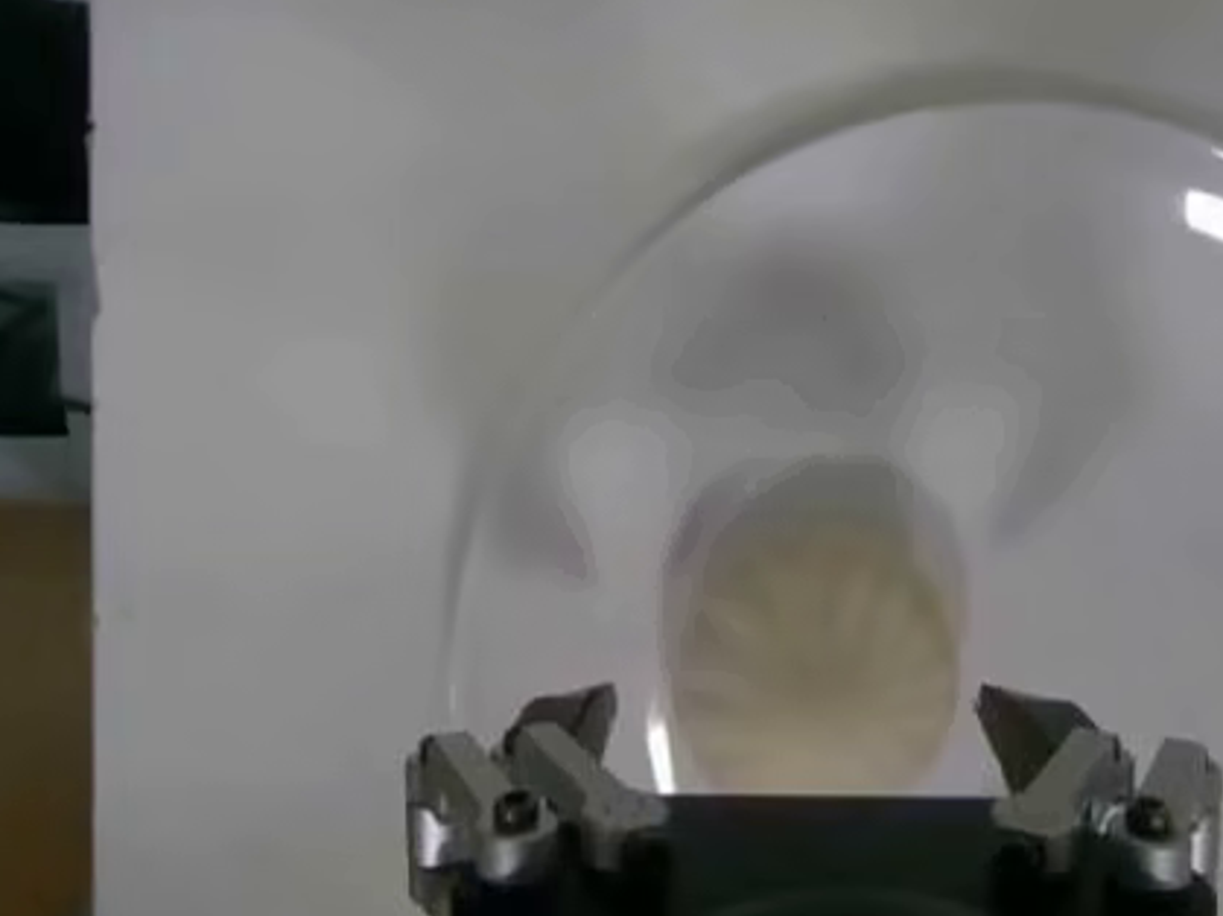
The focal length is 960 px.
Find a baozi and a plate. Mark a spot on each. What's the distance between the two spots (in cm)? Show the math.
Baozi: pixel (818, 625), depth: about 27.1 cm
Plate: pixel (1215, 462), depth: about 28.0 cm
Offset across the image: about 12.6 cm
Depth offset = 28.0 - 27.1 = 0.9 cm
Total distance = sqrt(offset across the image^2 + depth offset^2) = sqrt(12.6^2 + 0.9^2) = 12.6 cm
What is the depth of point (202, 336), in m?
0.262
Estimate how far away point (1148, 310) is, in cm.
27.7
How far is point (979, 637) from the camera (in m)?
0.276
